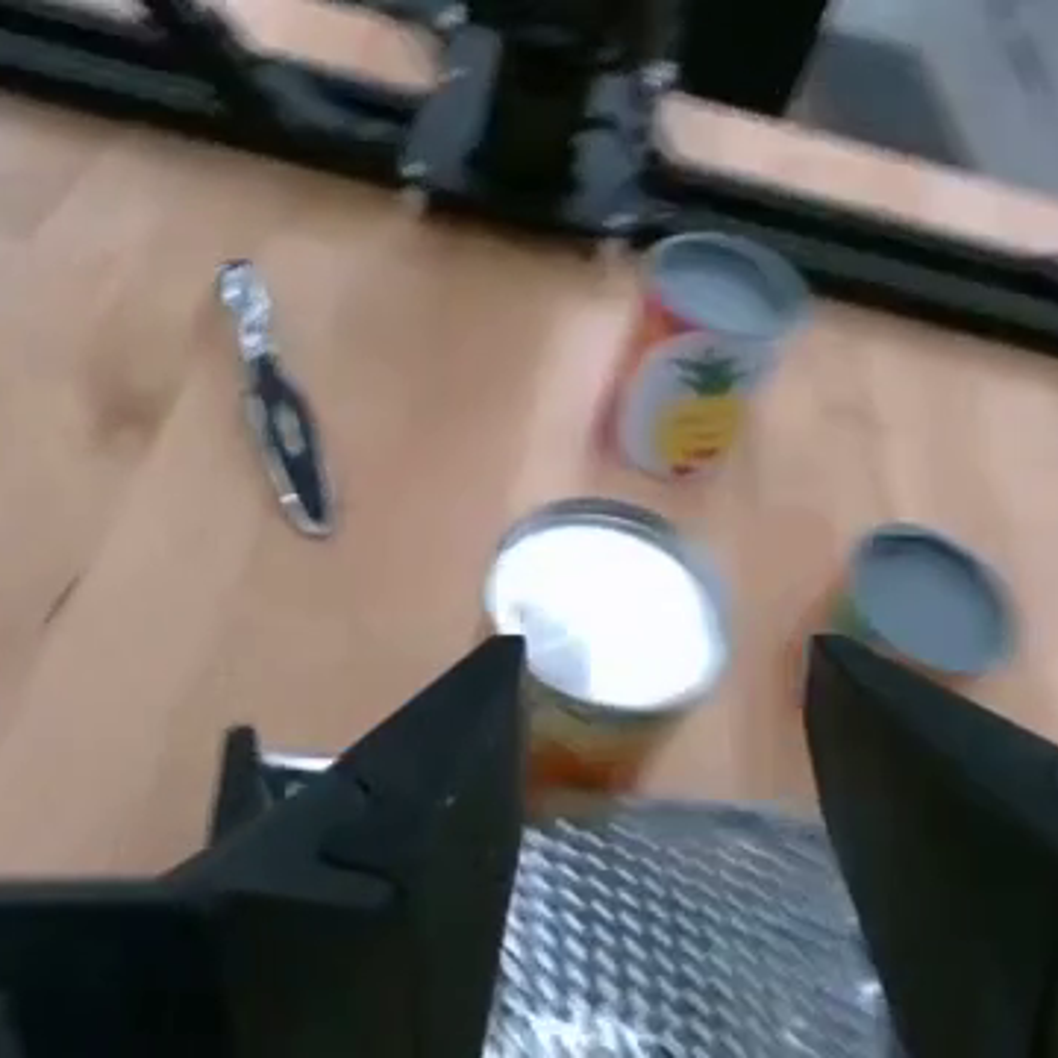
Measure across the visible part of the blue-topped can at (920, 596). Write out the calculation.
True size: about 6.2 cm
Edge pixels: (847, 565), (1011, 636)
Size in the image = sqrt((1011 - 847)^2 + (636 - 565)^2) = 179 px
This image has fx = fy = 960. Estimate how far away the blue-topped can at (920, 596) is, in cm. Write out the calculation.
Depth = focal length * true size / size in the image = 960 * 6.2 / 179 = 33.3 cm
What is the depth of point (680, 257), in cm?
38.6
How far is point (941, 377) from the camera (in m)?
0.518
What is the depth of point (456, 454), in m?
0.404
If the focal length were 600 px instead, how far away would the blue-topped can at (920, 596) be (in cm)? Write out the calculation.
Depth = focal length * true size / size in the image = 600 * 6.2 / 179 = 20.8 cm
